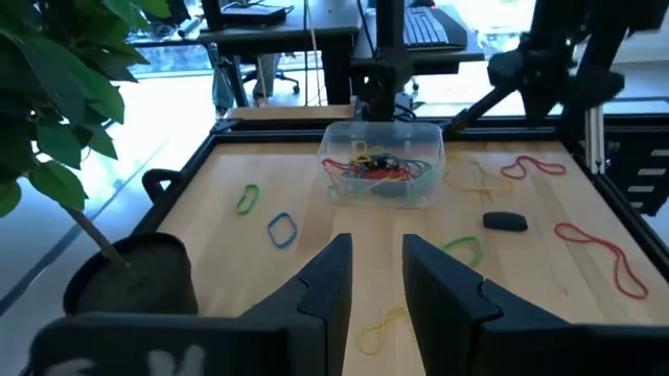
What's the camera's distance to pixel x=122, y=289? In millimetres, please.
=> approximately 359 mm
Length of the straight line joining pixel x=122, y=289 and pixel x=135, y=171? In millimetres, please.
=> approximately 2314 mm
Distance of pixel x=135, y=171 from the lens? In millimetres, please.
=> approximately 2337 mm
how far is it pixel x=42, y=154 to pixel x=536, y=196
In millimetres, please.
=> approximately 603 mm
Figure out whether pixel x=388, y=106 or pixel x=536, y=196 is nearer the camera.
=> pixel x=536, y=196
How much extra distance from the camera does pixel x=213, y=32 have compared with pixel x=42, y=154? In millimetres, please.
=> approximately 765 mm
camera to pixel x=82, y=283 distance pls
In millimetres, please.
=> approximately 362 mm
